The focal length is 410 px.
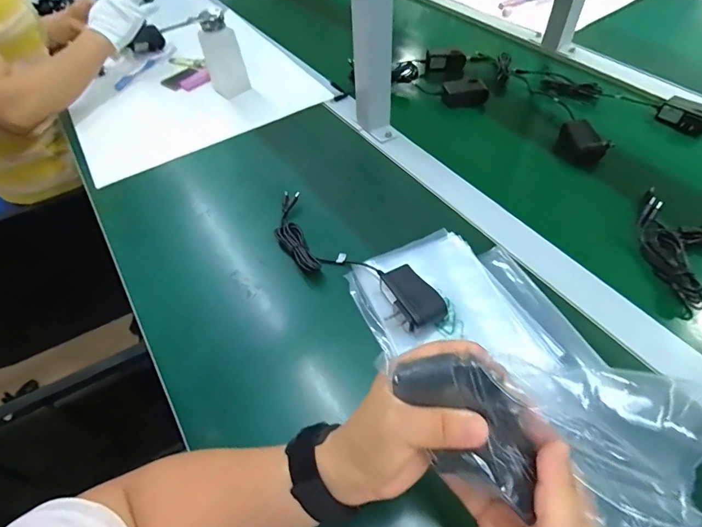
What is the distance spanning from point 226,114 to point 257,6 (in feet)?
2.24

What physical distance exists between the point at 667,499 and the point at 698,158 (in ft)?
2.11

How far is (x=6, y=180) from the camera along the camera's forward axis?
0.84m

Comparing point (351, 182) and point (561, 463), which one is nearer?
point (561, 463)

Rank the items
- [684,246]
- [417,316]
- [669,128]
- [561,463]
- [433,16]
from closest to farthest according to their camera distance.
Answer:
[561,463]
[417,316]
[684,246]
[669,128]
[433,16]

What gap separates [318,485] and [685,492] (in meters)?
0.20

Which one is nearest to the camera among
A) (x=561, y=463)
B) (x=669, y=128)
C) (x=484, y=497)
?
(x=561, y=463)

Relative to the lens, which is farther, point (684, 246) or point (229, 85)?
point (229, 85)

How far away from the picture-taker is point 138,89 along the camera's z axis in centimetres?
78.3

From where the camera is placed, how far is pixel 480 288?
1.496 ft

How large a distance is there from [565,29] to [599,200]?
1.119 feet

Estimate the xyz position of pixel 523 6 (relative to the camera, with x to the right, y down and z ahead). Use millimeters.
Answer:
(392, -583, 928)

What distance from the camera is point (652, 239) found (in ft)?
1.61

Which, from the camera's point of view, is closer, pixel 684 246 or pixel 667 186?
pixel 684 246

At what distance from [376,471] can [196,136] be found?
0.82 metres

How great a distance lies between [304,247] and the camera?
19.66 inches

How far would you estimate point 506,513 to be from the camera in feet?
0.83

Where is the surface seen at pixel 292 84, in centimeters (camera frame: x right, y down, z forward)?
(-13.0, -40.2, 91.8)

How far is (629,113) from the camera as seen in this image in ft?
2.21

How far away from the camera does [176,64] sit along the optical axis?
830 millimetres

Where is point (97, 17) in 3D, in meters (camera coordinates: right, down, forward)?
(-0.460, -0.447, 0.743)

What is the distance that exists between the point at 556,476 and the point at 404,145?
528 millimetres

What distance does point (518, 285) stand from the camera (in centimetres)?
45.6
